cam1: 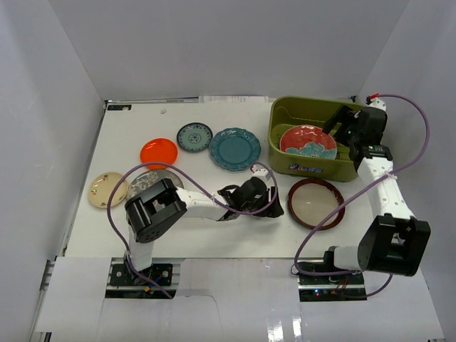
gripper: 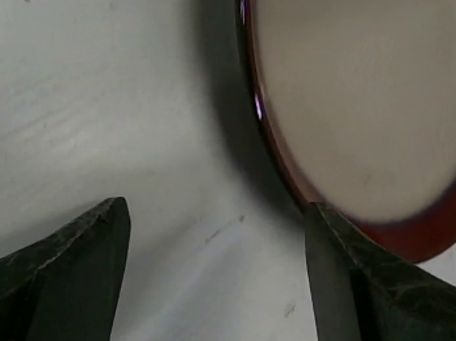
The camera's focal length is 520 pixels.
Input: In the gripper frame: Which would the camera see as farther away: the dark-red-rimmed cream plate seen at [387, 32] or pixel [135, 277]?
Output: The dark-red-rimmed cream plate seen at [387, 32].
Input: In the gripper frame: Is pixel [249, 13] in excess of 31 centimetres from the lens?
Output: No.
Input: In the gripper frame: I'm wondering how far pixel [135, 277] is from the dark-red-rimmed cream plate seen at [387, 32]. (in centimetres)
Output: 14.8 centimetres.
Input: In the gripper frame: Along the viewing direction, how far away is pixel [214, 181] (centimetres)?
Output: 17.4 centimetres.
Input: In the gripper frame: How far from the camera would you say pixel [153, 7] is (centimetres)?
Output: 15.0 centimetres.
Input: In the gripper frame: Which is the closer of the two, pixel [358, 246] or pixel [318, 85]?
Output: Pixel [358, 246].
